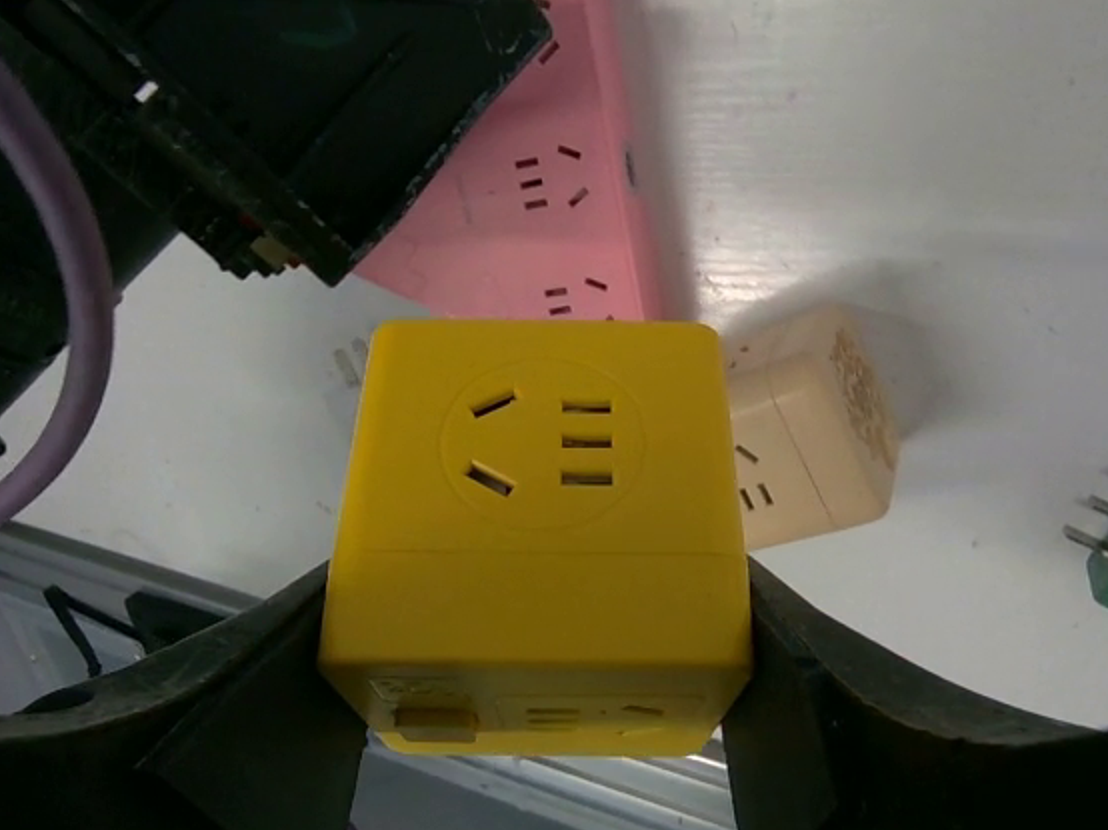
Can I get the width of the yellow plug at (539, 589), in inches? Approximately 2.2 inches.
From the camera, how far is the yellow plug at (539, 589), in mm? Approximately 105 millimeters.
